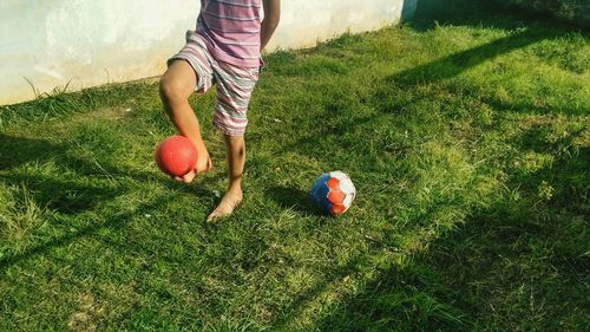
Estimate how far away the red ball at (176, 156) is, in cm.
282.8
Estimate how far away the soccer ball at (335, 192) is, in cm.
332.8
